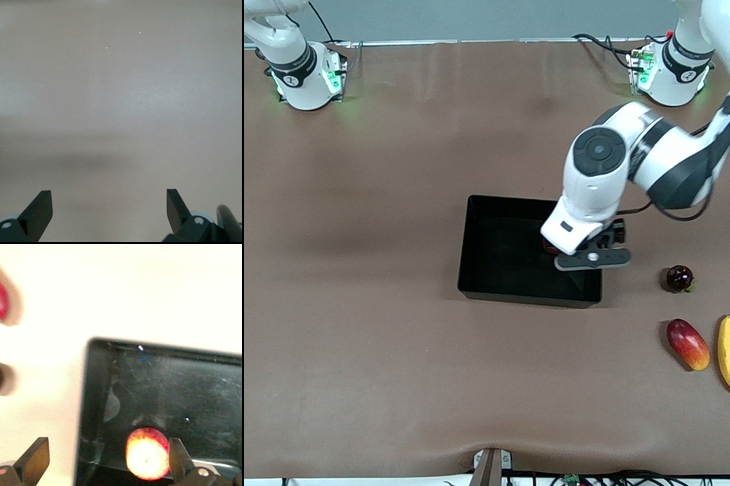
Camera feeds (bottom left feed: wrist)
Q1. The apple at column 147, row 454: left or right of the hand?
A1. Pretty sure it's right.

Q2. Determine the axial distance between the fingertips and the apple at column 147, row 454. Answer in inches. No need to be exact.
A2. Roughly 5 in.

